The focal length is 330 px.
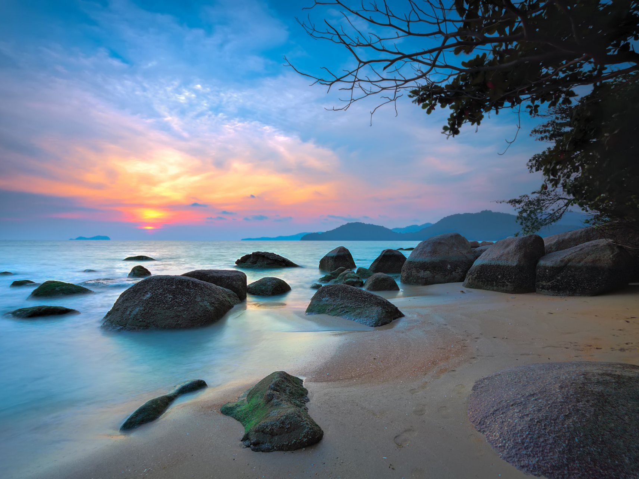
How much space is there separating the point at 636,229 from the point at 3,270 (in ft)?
81.0

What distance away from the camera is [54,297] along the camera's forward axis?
29.9ft

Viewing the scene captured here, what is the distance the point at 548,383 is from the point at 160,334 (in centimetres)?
528

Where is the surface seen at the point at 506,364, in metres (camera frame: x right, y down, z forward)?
(1.79, 1.21, 3.23)

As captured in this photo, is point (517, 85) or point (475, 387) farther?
point (517, 85)

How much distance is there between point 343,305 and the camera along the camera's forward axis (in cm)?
588

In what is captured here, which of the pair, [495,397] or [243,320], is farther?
[243,320]

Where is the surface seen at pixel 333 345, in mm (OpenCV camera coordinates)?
(172, 1366, 4228)

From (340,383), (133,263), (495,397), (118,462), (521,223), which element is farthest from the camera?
(133,263)

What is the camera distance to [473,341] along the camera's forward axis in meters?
4.02

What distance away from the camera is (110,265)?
21.1m

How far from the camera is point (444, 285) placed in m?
9.54

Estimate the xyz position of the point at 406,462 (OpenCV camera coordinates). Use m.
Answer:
(0.49, 1.26, 1.88)

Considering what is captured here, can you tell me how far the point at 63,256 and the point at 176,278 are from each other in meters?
32.3

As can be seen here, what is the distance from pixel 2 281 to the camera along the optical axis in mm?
12899

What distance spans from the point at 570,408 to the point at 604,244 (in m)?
6.28

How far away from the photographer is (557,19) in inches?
118

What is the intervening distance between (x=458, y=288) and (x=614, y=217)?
4.00 m

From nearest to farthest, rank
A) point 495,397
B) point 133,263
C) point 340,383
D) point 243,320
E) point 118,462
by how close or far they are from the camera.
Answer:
1. point 118,462
2. point 495,397
3. point 340,383
4. point 243,320
5. point 133,263

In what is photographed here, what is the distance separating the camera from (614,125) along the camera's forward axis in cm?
337

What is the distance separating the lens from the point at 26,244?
66530 mm

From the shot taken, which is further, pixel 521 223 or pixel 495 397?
pixel 521 223

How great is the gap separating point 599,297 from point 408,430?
5984mm
